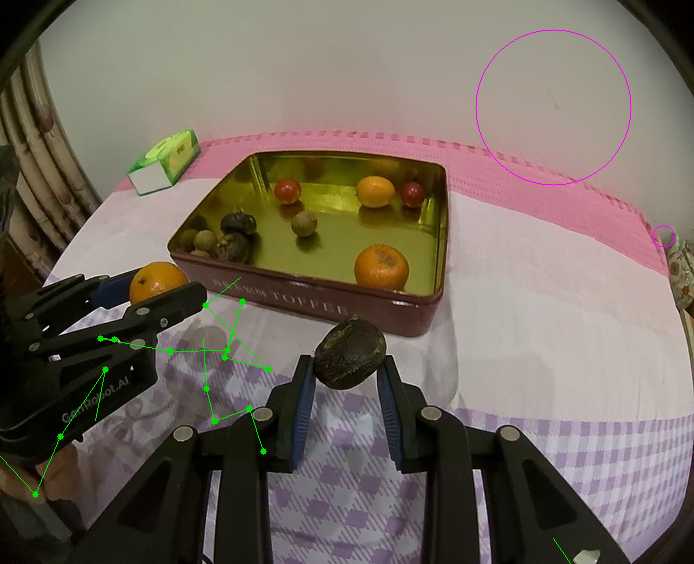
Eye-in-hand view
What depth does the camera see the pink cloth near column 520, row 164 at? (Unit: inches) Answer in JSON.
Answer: {"result_in": 12.9}
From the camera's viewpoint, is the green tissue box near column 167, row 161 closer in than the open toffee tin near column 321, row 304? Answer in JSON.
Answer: {"result": false}
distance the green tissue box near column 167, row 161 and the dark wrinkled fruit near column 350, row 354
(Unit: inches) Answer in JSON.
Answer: {"result_in": 18.2}
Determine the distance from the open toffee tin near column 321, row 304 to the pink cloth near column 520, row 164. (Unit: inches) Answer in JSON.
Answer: {"result_in": 15.7}
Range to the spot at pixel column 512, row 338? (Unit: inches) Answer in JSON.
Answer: {"result_in": 7.3}
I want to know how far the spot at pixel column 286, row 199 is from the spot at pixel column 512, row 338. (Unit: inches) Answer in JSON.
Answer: {"result_in": 10.4}
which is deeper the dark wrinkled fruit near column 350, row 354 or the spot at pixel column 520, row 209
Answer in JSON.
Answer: {"result": "spot at pixel column 520, row 209"}
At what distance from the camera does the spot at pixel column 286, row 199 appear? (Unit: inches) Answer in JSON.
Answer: {"result_in": 11.0}
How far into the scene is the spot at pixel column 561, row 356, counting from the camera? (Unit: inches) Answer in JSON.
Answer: {"result_in": 6.7}
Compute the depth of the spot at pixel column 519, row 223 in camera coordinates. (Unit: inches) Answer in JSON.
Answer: {"result_in": 10.2}
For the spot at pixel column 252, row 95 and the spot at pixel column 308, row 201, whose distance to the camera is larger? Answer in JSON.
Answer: {"result": "spot at pixel column 252, row 95"}
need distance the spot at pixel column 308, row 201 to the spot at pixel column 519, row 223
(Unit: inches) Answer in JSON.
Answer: {"result_in": 9.8}
